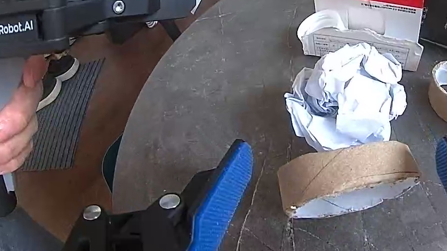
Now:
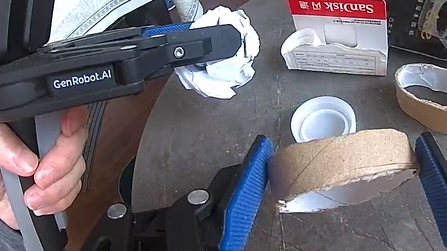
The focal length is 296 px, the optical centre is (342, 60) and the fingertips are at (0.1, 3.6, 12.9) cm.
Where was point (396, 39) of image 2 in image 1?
[430, 31]
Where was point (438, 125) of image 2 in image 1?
out of view
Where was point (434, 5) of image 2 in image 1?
out of view
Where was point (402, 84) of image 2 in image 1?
[438, 82]
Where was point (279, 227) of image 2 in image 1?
[289, 244]
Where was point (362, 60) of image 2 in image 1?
[393, 51]
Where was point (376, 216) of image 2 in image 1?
[406, 235]
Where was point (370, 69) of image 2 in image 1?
[400, 62]
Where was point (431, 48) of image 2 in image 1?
out of view
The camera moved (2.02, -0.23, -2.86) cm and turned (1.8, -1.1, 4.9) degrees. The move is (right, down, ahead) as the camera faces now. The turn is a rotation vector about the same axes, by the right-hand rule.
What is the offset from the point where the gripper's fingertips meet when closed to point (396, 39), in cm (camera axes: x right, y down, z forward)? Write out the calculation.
Same point in image 1: (430, 31)
Lens distortion: small
Corrected for the turn = (430, 31) rotated by (-1.8, 1.1, -4.9) degrees = (434, 33)
Shift in x = 434 - 396 = 38 px
Pixels from centre = 434 - 342 = 92 px
Depth = (focal length × move right - pixels from centre × move ahead) / shift = (296 × 2.02 - 92 × (-2.86)) / 38 = (597.92 - (-263.12)) / 38 = 861.04 / 38 = 22.7 cm
Right of the camera = (x - centre x) × depth / focal length = (396 - 342) × 22.7 / 296 = 4.1 cm
Down from the camera = (y - centre y) × depth / focal length = (39 - 60) × 22.7 / 296 = -1.6 cm
Offset = (right, down, depth) - fingertips = (4.1, -1.6, 22.7) - (0.1, 3.6, 12.9) = (4.0, -5.2, 9.8) cm
Is that point where the fingertips would close? no
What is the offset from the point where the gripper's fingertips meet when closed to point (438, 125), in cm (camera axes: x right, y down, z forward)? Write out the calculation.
Same point in image 1: out of view, so can't triangulate
Estimated depth ≈ 17.2 cm
Right of the camera ≈ 5.8 cm
Down from the camera ≈ 4.0 cm
Offset = (right, down, depth) - fingertips = (5.8, 4.0, 17.2) - (0.1, 3.6, 12.9) = (5.7, 0.4, 4.3) cm
Is that point where the fingertips would close? no
